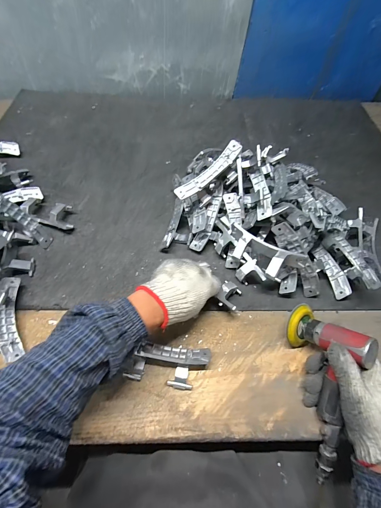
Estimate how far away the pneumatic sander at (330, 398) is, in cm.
35.7
